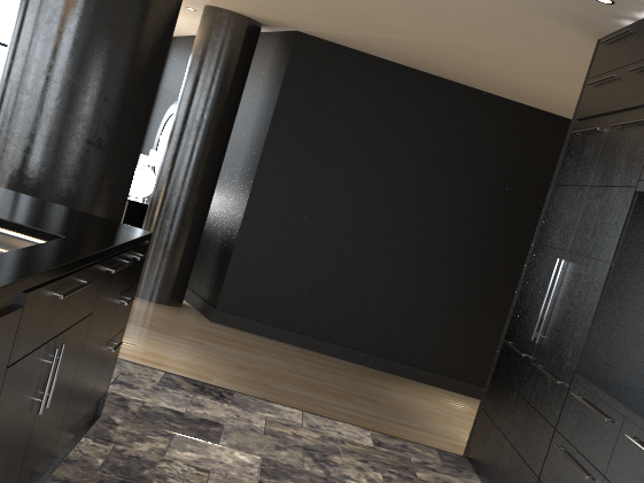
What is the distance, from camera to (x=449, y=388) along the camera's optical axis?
9.40m

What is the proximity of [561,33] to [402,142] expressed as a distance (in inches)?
133

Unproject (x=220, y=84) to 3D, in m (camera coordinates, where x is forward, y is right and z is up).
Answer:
(9.35, -0.91, 1.41)

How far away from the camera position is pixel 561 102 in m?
8.54

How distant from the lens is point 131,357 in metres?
6.88

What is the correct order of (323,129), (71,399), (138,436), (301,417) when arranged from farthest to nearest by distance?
(323,129) > (301,417) > (138,436) > (71,399)

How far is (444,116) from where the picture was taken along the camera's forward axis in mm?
9271

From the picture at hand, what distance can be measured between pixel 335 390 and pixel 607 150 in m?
3.58

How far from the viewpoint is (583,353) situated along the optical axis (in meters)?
4.35

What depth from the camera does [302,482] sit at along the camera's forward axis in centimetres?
437

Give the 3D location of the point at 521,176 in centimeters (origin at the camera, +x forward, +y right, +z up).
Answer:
(932, 184, 60)

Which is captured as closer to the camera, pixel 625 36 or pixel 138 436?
pixel 138 436

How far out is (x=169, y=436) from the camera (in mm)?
4484

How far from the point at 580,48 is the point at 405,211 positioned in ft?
10.9

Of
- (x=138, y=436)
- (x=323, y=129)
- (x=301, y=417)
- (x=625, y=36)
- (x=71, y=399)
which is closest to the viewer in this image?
(x=71, y=399)

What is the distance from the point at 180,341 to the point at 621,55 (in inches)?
166

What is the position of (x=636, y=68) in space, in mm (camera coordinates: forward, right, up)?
(4759, 1473, 809)

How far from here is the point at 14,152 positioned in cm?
537

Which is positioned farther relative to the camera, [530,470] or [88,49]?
[88,49]

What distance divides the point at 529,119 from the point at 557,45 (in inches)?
118

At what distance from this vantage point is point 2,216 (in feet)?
11.3

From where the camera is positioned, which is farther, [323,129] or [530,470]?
[323,129]

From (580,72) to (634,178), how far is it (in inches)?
110
